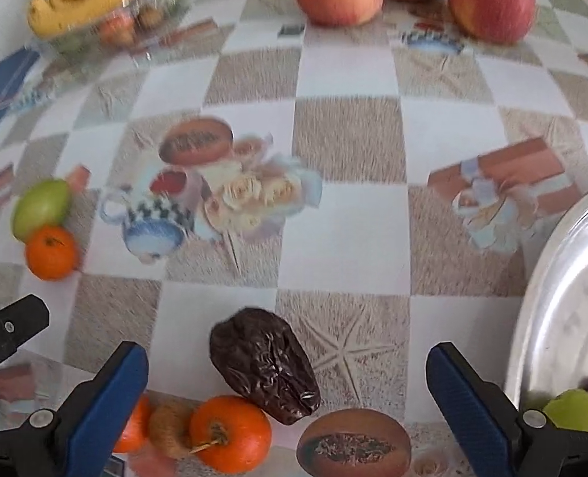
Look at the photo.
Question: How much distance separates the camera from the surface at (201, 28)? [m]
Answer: Looks like 0.28m.

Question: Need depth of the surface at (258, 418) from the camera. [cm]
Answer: Close to 13cm.

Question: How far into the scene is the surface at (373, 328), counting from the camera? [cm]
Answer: 16cm from the camera.

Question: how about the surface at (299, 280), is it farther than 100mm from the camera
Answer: Yes

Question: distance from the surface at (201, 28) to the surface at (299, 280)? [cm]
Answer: About 26cm, straight-line.

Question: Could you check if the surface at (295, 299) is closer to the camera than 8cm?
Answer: No

